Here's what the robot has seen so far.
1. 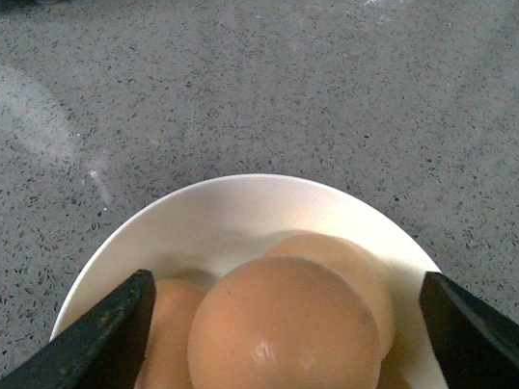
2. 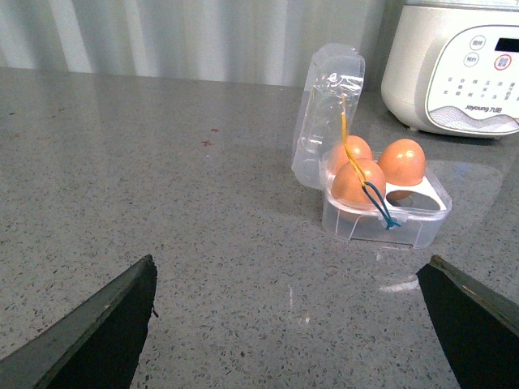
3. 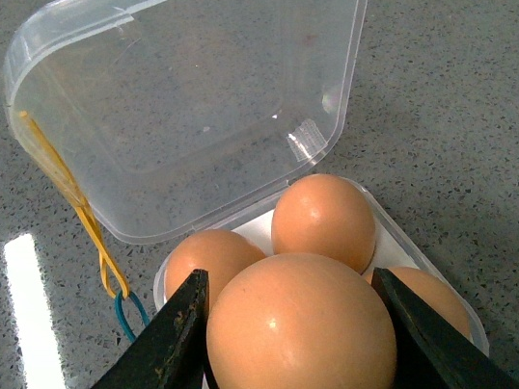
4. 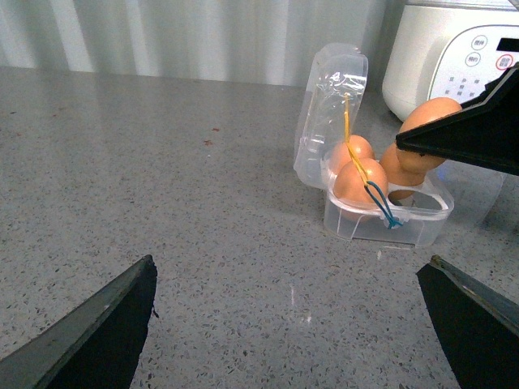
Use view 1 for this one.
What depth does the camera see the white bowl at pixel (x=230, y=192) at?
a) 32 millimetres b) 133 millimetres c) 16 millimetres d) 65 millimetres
b
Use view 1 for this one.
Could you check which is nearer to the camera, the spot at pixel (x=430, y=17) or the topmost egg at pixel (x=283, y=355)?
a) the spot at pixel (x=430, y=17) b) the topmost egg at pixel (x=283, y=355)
b
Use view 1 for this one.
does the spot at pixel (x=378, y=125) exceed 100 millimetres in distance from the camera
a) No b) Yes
b
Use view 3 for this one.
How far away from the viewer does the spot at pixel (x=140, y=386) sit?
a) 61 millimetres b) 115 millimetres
a
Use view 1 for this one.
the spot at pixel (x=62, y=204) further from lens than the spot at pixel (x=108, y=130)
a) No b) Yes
a
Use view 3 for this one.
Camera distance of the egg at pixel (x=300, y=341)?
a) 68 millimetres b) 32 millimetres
a
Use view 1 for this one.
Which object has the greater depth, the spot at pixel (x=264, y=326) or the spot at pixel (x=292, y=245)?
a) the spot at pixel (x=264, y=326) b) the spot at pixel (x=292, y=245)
b
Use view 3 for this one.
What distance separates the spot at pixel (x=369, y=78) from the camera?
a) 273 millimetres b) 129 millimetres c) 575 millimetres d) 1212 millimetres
a
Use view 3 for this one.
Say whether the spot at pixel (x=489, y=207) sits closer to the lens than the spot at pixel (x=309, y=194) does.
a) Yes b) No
b
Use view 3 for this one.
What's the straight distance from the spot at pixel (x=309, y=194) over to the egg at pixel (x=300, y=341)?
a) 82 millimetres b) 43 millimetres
a
